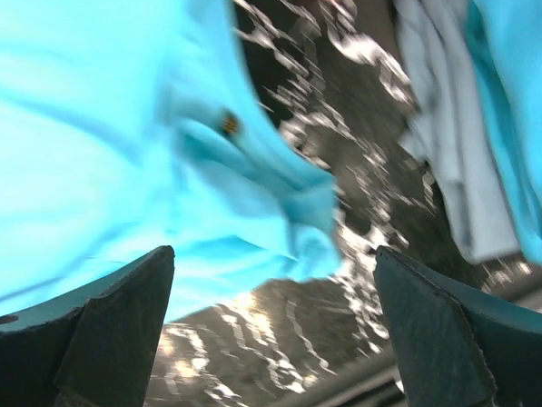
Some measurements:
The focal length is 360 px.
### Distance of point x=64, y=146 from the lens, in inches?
Its depth is about 10.9 in.

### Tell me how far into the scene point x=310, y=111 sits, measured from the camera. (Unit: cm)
Point x=310, y=111 sits about 27.0 cm away.

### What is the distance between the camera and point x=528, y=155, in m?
0.215 m.

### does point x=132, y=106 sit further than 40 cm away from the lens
no

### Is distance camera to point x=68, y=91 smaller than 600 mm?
yes

